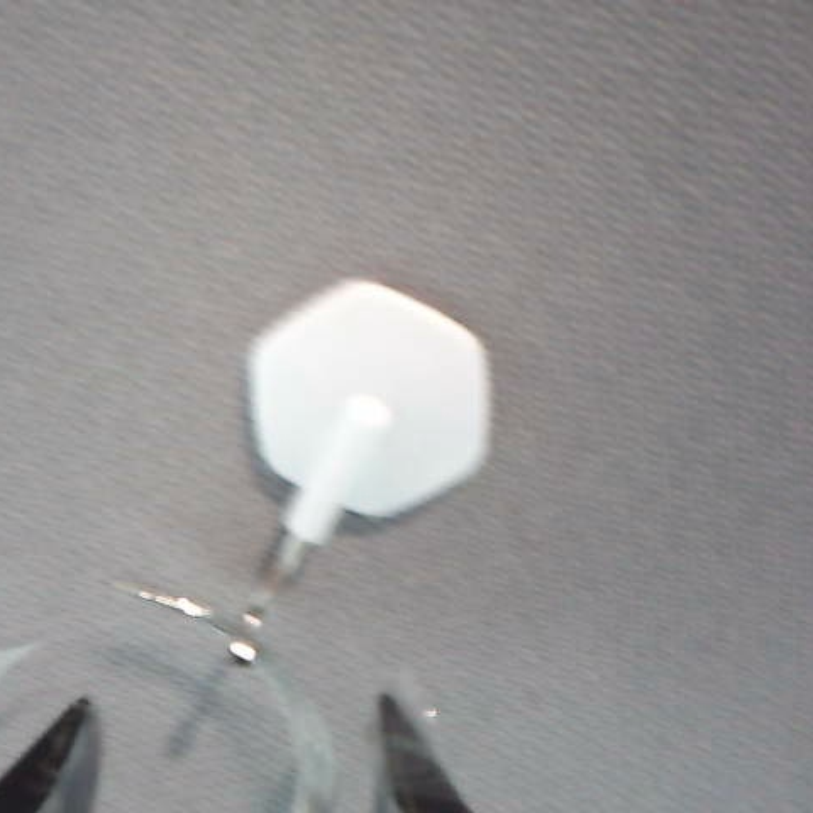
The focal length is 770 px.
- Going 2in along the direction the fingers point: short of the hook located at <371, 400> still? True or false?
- false
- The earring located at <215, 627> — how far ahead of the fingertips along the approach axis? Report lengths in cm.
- Estimated 2.4cm.
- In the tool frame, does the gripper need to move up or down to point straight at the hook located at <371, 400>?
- Move the gripper up.
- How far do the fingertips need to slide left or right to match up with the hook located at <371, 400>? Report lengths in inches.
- Looks like 0.6in to the right.
